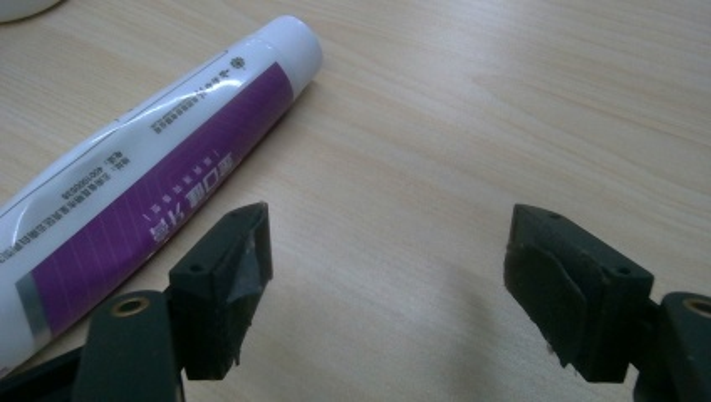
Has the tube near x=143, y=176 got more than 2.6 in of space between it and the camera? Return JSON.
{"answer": true}
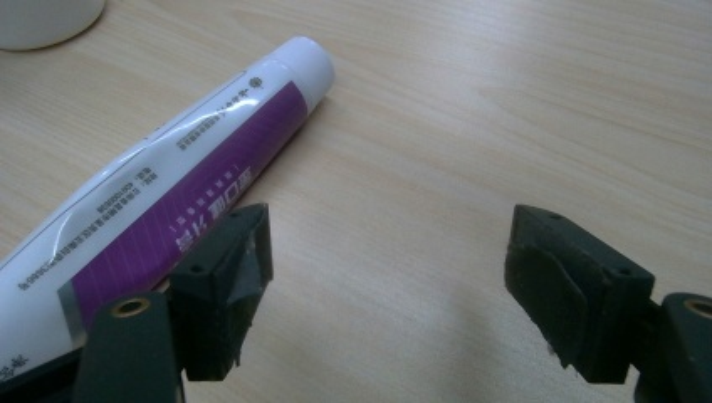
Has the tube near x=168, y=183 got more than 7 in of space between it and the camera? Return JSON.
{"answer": false}
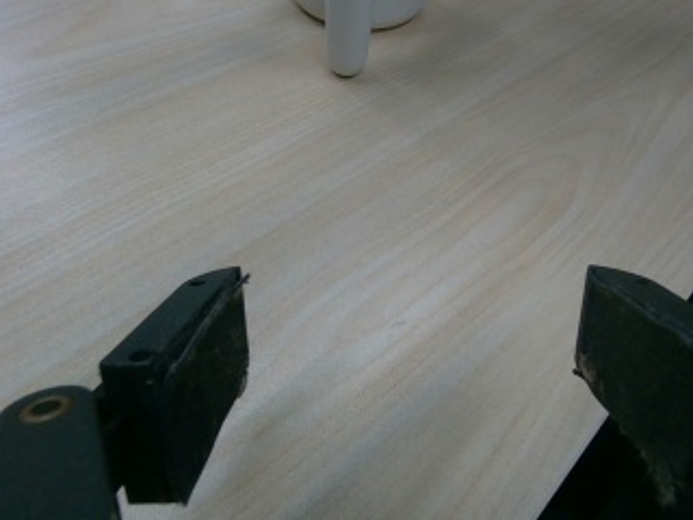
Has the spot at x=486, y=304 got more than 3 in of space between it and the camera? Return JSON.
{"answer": true}
